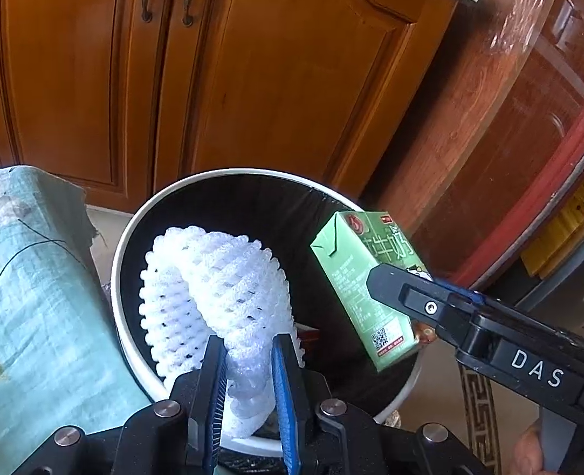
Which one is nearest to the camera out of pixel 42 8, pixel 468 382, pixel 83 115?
pixel 42 8

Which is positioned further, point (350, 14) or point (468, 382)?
point (468, 382)

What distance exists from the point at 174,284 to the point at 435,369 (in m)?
0.942

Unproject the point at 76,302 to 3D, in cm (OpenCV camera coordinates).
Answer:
(-12.6, 3.7, 16.6)

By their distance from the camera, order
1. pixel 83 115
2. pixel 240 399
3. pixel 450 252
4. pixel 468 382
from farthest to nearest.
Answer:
pixel 468 382, pixel 450 252, pixel 83 115, pixel 240 399

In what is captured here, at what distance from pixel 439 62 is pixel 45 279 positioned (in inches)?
31.13

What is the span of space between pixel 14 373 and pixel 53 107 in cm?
59.0

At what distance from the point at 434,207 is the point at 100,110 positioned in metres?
0.686

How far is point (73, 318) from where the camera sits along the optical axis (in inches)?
6.20

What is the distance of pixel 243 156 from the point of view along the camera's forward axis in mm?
610

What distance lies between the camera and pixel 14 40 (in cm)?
37.5

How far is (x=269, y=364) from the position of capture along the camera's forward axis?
0.406 feet

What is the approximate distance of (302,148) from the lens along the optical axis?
1.972ft

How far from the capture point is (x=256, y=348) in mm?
121

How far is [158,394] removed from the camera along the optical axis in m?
0.134

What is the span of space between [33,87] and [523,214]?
35.20 inches

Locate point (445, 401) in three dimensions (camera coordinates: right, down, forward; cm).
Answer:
(45.0, 44.8, 80.3)

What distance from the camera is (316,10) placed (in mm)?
415

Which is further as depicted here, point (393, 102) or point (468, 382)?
point (468, 382)

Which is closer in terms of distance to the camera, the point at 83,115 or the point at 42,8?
the point at 42,8

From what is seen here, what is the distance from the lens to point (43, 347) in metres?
0.135

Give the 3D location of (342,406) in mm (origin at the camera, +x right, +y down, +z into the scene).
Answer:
(14, 43, 79)
